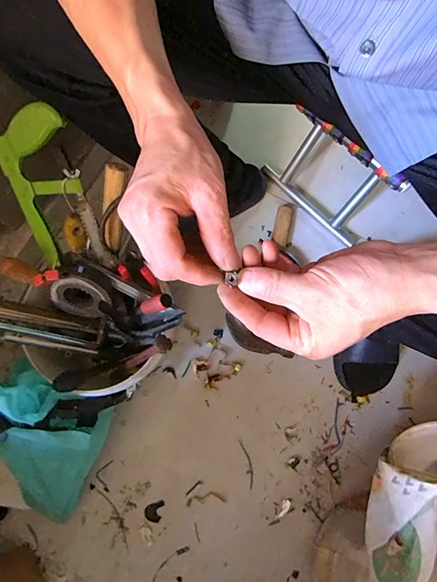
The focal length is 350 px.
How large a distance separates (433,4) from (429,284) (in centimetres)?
17.9

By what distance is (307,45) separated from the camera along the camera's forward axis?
34.3cm

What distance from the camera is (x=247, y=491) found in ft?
2.040

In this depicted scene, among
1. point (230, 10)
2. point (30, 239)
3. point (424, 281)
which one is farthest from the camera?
point (30, 239)

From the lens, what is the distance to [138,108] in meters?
0.268

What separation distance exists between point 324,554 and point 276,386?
256 millimetres

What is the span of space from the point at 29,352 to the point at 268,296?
1.386 feet

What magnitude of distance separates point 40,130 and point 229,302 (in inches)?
14.11

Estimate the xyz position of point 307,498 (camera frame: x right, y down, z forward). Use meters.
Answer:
(0.155, 0.359, 0.613)

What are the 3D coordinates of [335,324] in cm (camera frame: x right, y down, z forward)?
(7.9, 2.2, 23.3)

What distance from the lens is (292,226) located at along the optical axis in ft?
2.365

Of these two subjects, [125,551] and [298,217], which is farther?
[298,217]

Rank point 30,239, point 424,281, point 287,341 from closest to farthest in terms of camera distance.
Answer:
1. point 424,281
2. point 287,341
3. point 30,239

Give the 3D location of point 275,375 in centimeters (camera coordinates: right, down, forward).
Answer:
(10.8, 15.9, 65.7)

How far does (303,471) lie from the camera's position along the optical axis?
62.4cm

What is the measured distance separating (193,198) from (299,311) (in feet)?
0.362

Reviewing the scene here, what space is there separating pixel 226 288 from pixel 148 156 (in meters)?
0.112

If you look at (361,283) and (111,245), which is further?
(111,245)

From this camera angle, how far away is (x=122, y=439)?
0.654 metres

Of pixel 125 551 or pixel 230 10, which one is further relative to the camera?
pixel 125 551

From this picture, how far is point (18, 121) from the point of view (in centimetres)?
43.1

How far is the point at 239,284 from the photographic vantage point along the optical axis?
0.865 ft

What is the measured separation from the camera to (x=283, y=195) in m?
0.741
